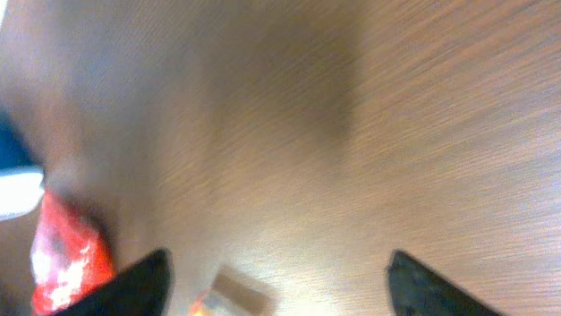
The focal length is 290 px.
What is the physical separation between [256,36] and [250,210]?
0.109 metres

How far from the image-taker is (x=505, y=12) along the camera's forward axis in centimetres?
10.6

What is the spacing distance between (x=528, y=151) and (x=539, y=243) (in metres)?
0.041

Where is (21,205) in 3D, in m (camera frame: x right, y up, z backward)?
(-0.332, -0.061, -0.365)

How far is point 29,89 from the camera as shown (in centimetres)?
29.5

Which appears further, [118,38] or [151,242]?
[151,242]

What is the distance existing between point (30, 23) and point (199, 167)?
0.216m

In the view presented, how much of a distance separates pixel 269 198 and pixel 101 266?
0.780ft

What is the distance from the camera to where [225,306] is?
0.243 m

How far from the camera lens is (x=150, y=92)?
0.687 feet

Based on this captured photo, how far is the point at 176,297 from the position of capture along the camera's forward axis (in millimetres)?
278

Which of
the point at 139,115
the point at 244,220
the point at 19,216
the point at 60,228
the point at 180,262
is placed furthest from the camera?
the point at 19,216

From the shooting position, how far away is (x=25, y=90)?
30.0 cm

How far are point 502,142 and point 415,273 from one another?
0.079 metres

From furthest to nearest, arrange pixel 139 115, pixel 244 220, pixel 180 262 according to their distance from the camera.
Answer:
pixel 180 262, pixel 139 115, pixel 244 220

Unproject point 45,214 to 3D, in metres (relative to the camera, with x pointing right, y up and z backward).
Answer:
(-0.262, -0.063, -0.318)

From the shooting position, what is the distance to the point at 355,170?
15.2cm

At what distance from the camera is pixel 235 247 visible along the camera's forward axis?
215 millimetres

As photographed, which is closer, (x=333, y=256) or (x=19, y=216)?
(x=333, y=256)

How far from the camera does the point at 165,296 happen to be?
0.294 feet

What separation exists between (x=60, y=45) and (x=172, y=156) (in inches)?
5.78

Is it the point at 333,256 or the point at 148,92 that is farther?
the point at 148,92

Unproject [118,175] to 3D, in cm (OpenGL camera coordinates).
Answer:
(-14.8, -1.5, -26.3)
